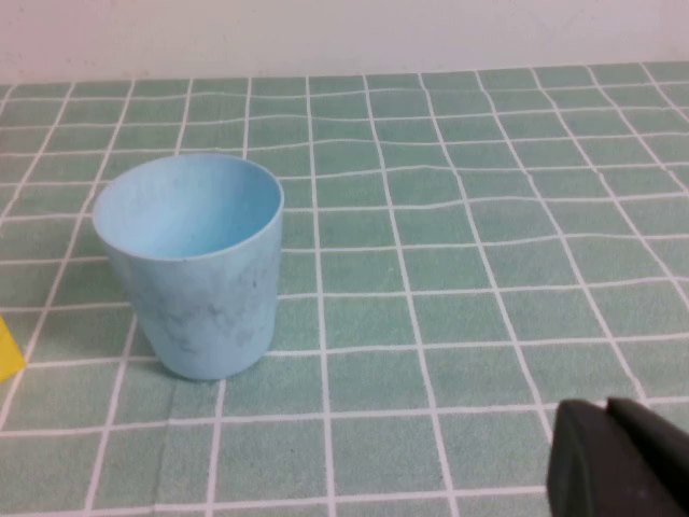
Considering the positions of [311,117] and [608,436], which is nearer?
[608,436]

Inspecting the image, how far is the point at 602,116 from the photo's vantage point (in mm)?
538

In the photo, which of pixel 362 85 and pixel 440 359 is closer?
pixel 440 359

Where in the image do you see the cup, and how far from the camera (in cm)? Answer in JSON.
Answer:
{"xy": [196, 264], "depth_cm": 25.6}

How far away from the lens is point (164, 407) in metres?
0.306

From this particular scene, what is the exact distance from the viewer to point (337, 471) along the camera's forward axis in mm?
284

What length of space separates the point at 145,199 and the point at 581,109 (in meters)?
0.393

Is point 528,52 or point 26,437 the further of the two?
point 528,52

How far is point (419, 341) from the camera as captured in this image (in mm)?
343

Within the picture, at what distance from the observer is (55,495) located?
27.2cm

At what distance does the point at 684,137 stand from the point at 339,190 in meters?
0.282

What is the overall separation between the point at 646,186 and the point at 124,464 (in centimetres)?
38.5

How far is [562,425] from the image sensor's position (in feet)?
0.354

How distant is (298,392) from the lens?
315 millimetres

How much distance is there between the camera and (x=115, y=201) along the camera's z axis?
294mm

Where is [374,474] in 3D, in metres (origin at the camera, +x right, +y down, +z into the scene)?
(0.017, 0.090, 0.283)

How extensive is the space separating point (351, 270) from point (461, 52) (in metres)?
0.307

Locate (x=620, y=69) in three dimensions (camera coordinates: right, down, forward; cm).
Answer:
(26.3, -18.2, 60.6)
